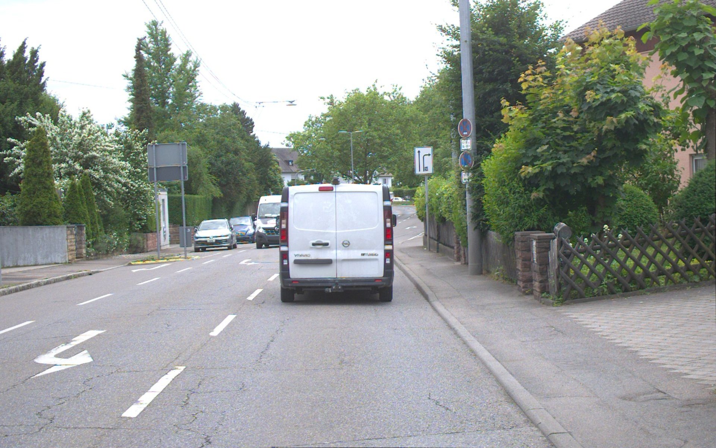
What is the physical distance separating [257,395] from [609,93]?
37.8ft

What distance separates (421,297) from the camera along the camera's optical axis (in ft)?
72.6

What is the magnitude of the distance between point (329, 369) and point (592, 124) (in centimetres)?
1064

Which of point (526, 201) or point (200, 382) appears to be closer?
point (200, 382)

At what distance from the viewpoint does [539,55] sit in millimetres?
25603

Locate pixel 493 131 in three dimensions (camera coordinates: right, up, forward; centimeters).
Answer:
(289, 182, 2682)

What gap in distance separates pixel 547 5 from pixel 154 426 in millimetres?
18799

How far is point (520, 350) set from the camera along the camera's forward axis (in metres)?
13.5

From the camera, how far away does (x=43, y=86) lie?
5573 cm

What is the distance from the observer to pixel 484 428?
9.03 m

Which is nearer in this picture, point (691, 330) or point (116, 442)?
point (116, 442)

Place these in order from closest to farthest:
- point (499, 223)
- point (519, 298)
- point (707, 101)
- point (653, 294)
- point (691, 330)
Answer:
1. point (691, 330)
2. point (653, 294)
3. point (519, 298)
4. point (499, 223)
5. point (707, 101)

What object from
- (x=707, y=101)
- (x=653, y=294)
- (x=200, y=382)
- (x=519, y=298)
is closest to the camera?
(x=200, y=382)

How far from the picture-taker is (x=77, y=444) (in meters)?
8.37

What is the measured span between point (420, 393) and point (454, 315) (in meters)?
7.45

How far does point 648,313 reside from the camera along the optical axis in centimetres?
1582

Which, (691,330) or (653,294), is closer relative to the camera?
(691,330)

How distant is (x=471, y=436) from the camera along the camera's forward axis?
8642 mm

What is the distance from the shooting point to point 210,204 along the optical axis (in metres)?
77.6

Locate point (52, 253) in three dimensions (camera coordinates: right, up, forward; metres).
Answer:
(-10.01, -1.11, 42.11)

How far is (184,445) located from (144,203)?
46151 mm

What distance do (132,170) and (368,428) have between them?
137 feet

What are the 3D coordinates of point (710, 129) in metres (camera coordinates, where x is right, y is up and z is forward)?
(9.62, 2.43, 34.68)
